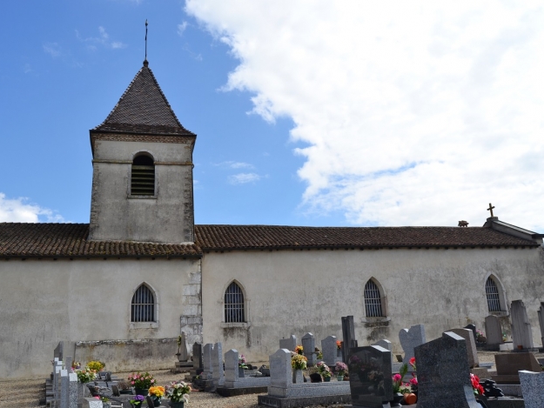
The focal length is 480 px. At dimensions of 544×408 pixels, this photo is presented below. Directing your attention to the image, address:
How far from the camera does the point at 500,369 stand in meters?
10.4

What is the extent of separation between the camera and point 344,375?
12469 millimetres

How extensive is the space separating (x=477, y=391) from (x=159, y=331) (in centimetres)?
1316

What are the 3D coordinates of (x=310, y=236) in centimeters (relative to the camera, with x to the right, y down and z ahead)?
(181, 153, 2272)

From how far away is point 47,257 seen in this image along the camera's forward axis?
17.4 meters

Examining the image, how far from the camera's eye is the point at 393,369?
13.1 m

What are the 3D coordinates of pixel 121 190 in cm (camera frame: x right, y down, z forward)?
(-649, -56, 2035)

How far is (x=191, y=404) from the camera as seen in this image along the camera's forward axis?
10.6 metres

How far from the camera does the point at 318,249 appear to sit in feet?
70.3

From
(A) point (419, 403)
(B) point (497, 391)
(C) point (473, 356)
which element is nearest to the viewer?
(A) point (419, 403)

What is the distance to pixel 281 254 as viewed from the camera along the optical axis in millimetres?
20948

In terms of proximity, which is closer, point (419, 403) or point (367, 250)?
point (419, 403)

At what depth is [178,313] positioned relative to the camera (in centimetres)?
1842

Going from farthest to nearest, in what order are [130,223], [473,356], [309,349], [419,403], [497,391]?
[130,223] > [309,349] > [473,356] > [497,391] > [419,403]

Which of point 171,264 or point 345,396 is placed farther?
point 171,264

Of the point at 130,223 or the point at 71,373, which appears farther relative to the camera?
the point at 130,223

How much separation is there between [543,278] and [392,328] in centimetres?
928

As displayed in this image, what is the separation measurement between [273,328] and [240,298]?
6.07ft

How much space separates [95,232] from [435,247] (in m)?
15.7

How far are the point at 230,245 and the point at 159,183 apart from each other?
4169mm

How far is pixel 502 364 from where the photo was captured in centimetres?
1039

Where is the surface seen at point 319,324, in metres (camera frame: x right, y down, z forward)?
(2.05, 5.16, 20.60)

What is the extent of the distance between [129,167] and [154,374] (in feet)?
29.7
